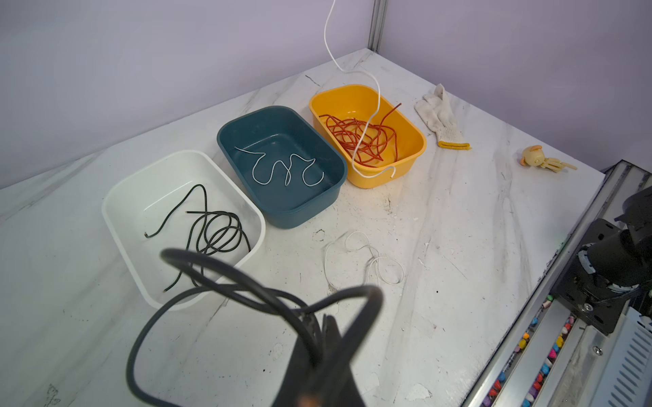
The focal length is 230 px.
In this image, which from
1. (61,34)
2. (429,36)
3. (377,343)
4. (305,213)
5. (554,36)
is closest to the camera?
(377,343)

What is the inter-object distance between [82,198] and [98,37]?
27.7 centimetres

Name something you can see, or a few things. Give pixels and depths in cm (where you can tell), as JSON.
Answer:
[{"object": "work glove", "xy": [440, 116], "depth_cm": 55.3}, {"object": "yellow bin", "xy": [406, 165], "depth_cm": 42.1}, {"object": "looped black cable", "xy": [247, 282]}]

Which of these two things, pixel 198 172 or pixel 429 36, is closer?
pixel 198 172

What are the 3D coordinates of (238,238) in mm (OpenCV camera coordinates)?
(-134, 60, 376)

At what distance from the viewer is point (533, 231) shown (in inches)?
15.64

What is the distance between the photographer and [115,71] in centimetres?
45.9

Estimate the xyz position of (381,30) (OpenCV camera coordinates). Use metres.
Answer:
(0.215, -0.552, 0.796)

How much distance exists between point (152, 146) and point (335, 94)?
0.42 metres

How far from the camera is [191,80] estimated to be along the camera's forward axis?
552mm

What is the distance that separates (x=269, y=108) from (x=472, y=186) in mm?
433

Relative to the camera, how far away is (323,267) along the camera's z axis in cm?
35.5

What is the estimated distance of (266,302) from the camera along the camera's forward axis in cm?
8.9

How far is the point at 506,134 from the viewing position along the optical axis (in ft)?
1.79

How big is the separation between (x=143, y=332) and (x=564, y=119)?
0.91 metres

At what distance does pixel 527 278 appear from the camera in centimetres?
35.0

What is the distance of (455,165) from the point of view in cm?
48.4

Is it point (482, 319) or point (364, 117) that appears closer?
point (482, 319)
